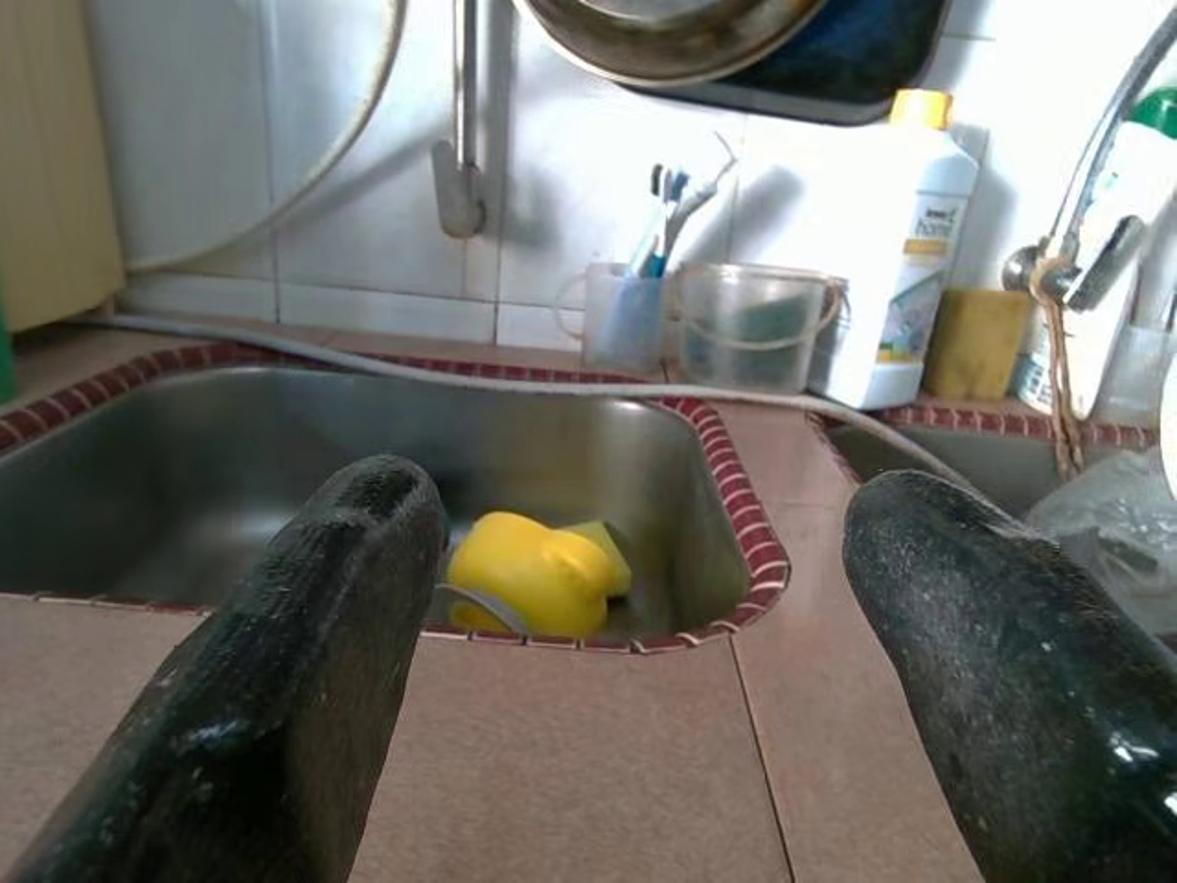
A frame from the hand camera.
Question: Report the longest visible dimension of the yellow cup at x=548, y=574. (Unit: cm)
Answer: The longest side of the yellow cup at x=548, y=574 is approximately 10.1 cm.

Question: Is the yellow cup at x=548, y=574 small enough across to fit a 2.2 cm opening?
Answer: No.

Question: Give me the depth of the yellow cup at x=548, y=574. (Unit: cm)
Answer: In camera coordinates, the yellow cup at x=548, y=574 has a depth of 43.6 cm.

